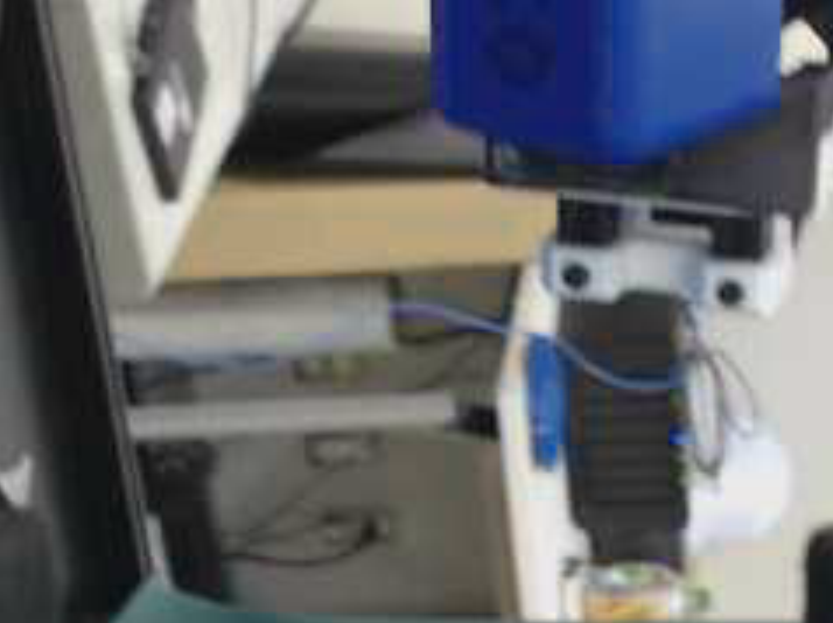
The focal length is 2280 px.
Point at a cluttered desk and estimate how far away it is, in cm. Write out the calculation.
Pixel: (306, 232)
Endpoints: (356, 177), (360, 275)
Size in the image = √((360 − 356)² + (275 − 177)²) = 98 px
Actual size ≈ 11.0 cm
Depth = focal length × actual size / size in the image = 2280 × 11.0 / 98 = 255.9 cm
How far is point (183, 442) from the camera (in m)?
2.980
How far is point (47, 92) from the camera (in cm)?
88.0
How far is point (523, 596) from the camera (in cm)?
246.5
